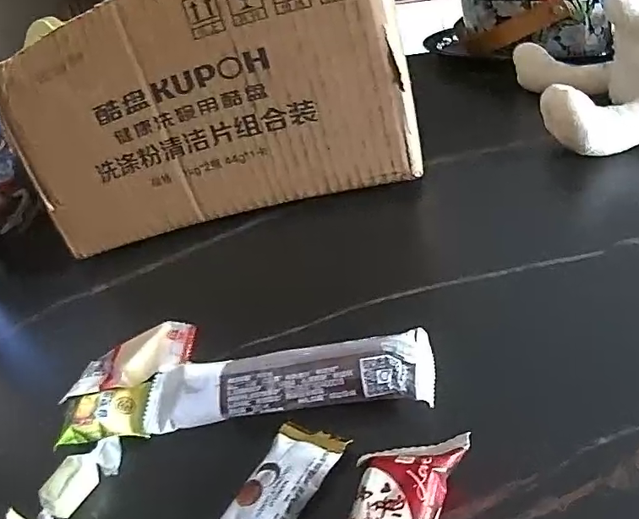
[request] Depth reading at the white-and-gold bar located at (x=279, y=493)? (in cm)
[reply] It's roughly 14.2 centimeters from the lens.
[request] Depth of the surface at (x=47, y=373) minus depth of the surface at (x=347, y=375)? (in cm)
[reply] 8.5 centimeters more distance.
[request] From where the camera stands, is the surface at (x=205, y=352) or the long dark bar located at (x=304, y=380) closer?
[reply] The long dark bar located at (x=304, y=380) is closer.
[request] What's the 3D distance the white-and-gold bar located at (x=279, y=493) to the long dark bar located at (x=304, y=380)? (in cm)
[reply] Around 4.0 centimeters.
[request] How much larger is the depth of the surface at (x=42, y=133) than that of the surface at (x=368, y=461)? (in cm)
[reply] Close to 14.6 centimeters.
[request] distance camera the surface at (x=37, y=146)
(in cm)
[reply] Approximately 28.6 centimeters.
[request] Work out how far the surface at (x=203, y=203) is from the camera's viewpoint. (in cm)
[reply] It's 30.5 centimeters away.
